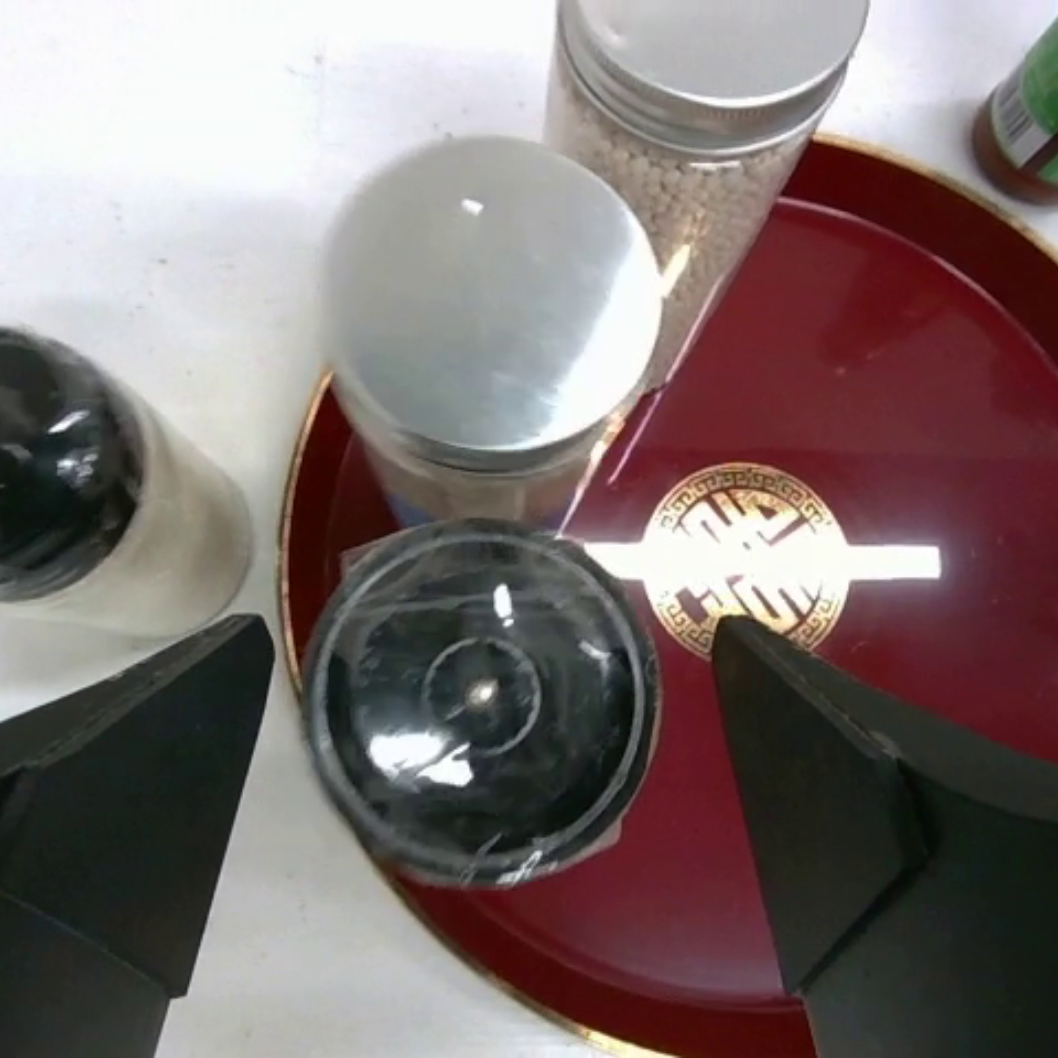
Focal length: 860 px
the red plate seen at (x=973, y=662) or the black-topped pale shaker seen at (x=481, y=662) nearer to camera Between the red plate seen at (x=973, y=662) and the black-topped pale shaker seen at (x=481, y=662), the one more in the foreground is the black-topped pale shaker.
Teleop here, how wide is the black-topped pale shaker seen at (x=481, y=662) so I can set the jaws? The breadth of the black-topped pale shaker seen at (x=481, y=662) is about 6 centimetres.
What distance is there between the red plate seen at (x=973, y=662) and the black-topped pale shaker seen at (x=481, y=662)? The 3D distance between the red plate seen at (x=973, y=662) and the black-topped pale shaker seen at (x=481, y=662) comes to 21 centimetres.
